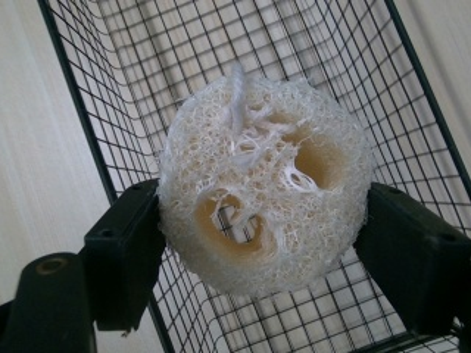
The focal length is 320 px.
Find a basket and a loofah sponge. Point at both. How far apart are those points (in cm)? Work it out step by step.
Basket: at (143, 50), depth: about 22.6 cm
Loofah sponge: at (262, 187), depth: about 8.2 cm
Gap in the image plane: about 11.5 cm
Depth gap = 22.6 - 8.2 = 14.4 cm
Distance = sqrt(gap in the image plane^2 + depth gap^2) = sqrt(11.5^2 + 14.4^2) = 18.4 cm
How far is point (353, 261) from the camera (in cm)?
21.1
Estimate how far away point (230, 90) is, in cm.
8.3
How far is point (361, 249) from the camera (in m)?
0.093
